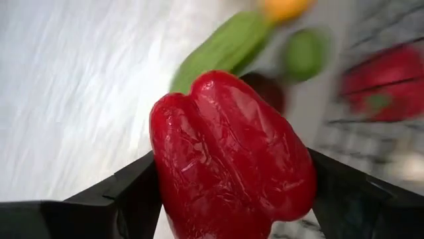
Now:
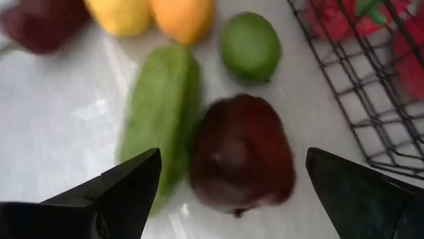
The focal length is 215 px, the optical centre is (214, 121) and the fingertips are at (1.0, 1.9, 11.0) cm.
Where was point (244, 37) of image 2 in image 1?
[303, 49]
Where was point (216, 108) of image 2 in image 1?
[252, 77]
